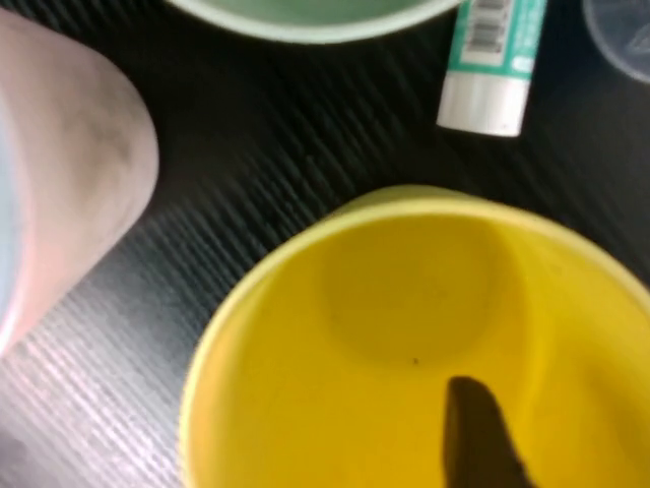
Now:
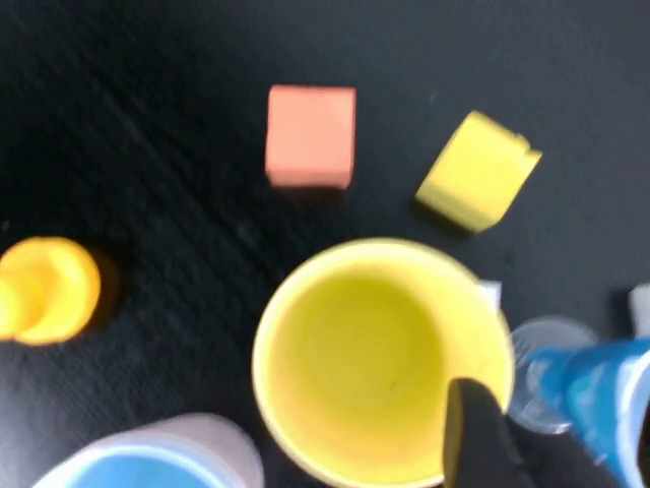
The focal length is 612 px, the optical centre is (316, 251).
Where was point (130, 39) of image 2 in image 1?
out of view
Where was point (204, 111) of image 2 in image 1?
out of view
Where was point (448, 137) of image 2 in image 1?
out of view
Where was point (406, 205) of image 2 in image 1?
out of view
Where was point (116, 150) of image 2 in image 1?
out of view
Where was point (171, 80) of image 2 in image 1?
out of view
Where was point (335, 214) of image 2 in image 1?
out of view
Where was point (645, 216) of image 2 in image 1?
out of view
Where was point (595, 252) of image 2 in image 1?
out of view
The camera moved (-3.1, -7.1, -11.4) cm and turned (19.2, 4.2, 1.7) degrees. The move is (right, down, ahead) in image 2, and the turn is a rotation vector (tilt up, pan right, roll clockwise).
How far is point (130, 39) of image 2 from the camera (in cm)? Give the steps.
Same point in image 1: out of view, so can't triangulate
Estimated depth ≈ 29.5 cm
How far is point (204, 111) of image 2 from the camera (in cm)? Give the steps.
Same point in image 1: out of view, so can't triangulate
Estimated depth ≈ 29.2 cm
